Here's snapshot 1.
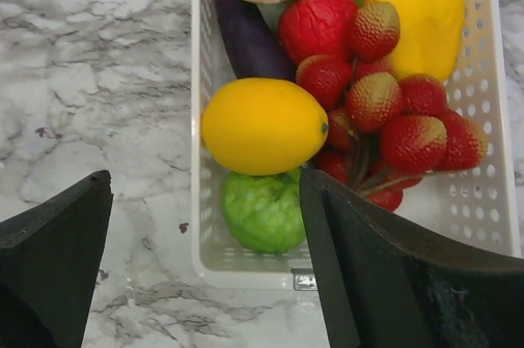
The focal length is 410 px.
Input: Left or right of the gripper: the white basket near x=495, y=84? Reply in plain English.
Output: Going by the photo, right.
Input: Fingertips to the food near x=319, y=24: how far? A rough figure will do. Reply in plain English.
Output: That's about 191 millimetres.
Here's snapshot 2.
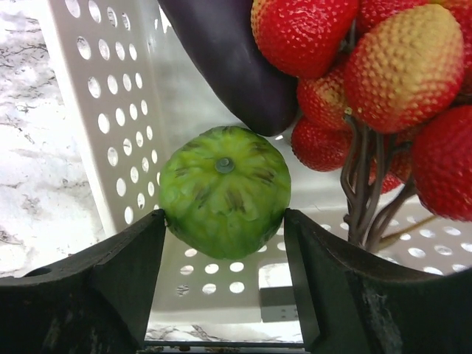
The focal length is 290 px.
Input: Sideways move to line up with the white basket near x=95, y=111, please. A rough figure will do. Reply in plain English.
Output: About 52 millimetres left.
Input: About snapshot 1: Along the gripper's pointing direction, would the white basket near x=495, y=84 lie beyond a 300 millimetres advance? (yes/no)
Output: no
